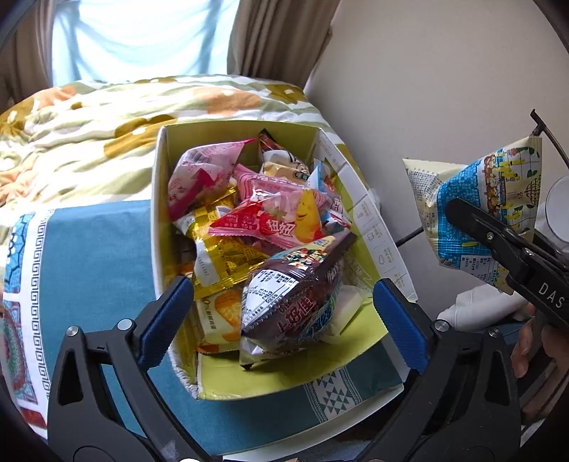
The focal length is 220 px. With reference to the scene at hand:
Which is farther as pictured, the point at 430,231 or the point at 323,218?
the point at 323,218

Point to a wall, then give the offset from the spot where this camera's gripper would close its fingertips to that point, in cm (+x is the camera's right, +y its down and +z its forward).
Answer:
(444, 71), offset (56.8, -55.3, 35.9)

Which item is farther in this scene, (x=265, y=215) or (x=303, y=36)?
(x=303, y=36)

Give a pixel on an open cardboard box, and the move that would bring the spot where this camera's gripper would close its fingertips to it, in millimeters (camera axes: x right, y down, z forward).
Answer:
[370,220], offset (111, -30, 141)

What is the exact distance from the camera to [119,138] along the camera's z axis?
56.6 centimetres

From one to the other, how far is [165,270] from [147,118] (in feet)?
2.459

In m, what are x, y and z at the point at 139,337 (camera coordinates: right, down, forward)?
(-0.055, 0.046, 0.061)

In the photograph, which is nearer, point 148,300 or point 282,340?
point 282,340

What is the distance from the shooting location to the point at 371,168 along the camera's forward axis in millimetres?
923

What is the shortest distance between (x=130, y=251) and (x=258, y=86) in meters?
1.058

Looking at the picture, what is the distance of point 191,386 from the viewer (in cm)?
11.3

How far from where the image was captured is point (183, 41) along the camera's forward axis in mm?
892

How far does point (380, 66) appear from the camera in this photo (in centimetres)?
73.8

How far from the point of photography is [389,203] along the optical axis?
0.857 meters

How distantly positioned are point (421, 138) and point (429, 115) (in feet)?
0.312

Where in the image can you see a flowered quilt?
(106, 120)

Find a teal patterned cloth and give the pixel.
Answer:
(92, 256)

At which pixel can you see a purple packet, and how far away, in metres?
[294, 295], 0.125 metres

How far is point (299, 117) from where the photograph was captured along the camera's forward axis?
900 millimetres

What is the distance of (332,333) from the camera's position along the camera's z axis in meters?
0.200

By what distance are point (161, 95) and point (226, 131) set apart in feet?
2.402

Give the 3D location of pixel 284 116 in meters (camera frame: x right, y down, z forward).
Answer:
(0.000, -0.432, 0.875)
